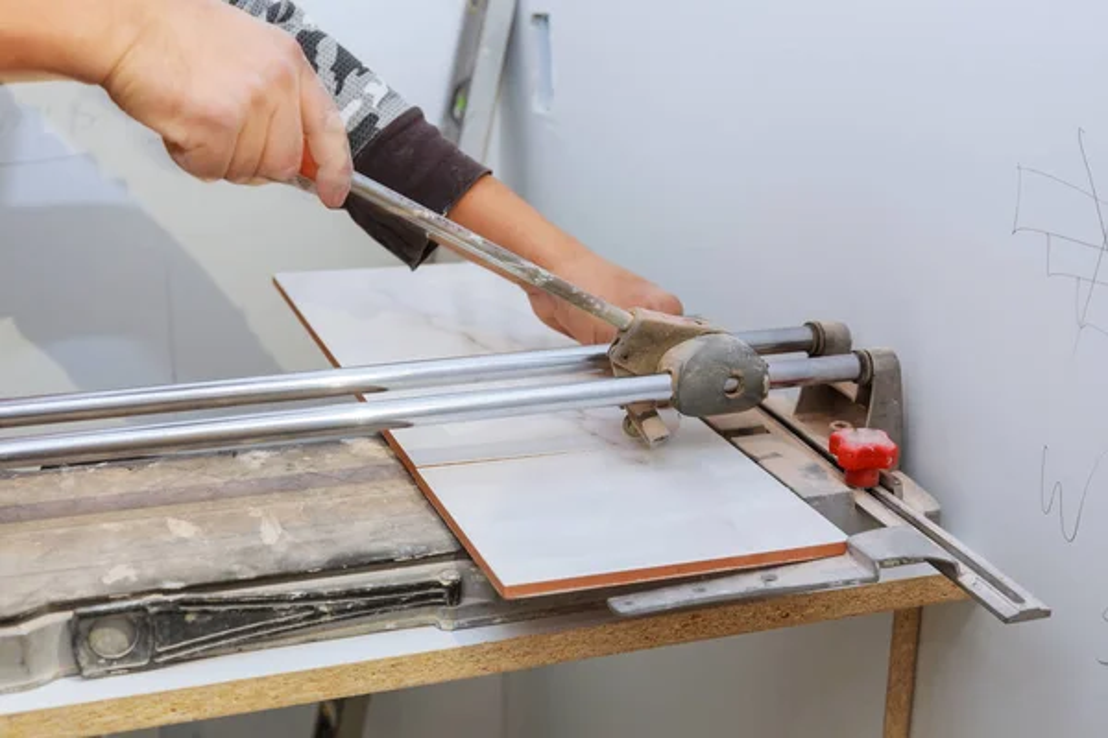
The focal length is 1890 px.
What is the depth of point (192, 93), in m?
1.18
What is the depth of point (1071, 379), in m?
1.16
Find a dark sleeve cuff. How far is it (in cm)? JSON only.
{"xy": [414, 179], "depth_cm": 154.4}
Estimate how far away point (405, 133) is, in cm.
154.1
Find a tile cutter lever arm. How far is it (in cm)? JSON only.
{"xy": [639, 329], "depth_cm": 127.6}
